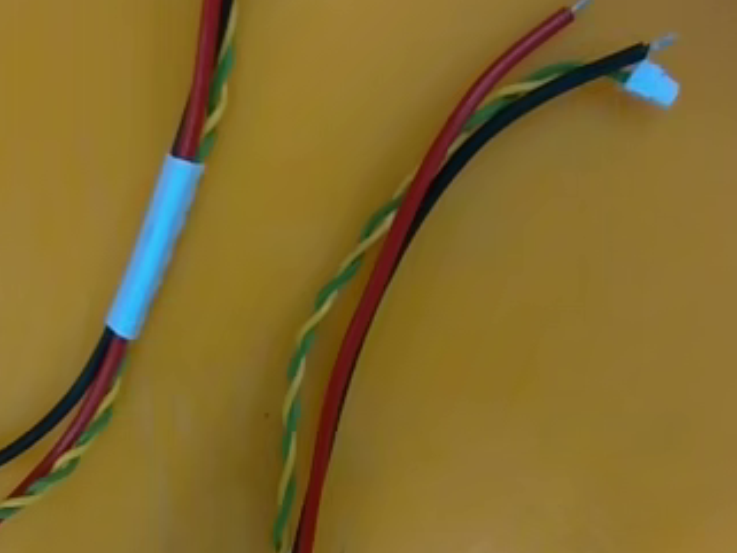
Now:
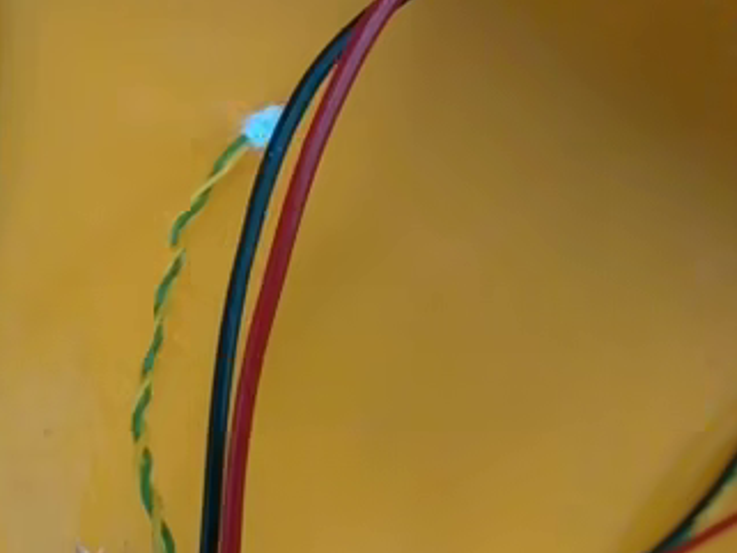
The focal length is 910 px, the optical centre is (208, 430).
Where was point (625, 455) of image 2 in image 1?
out of view
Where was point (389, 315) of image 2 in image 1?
[716, 303]
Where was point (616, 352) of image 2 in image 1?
out of view
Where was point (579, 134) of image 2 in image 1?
out of view
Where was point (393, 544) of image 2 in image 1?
out of view
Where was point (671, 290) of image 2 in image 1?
out of view
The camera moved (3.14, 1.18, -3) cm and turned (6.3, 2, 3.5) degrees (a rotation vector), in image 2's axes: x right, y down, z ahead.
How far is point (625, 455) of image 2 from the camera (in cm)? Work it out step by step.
In image 1: out of view, so can't triangulate
Depth ~ 16.0 cm
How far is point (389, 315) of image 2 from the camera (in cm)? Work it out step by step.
In image 1: (716, 303)
Lens distortion: small
Corrected for the turn = (716, 303) rotated by (-6.3, -2, -3.5) degrees = (665, 376)
Disparity in x = 665 - 389 = 276 px
Pixels from centre = 665 - 208 = 457 px
Depth = (focal length * move right - pixels from centre * move ahead) / disparity = (910 * 3.14 - 457 * (-3)) / 276 = (2857.4 - (-1371)) / 276 = 4228.4 / 276 = 15.3 cm
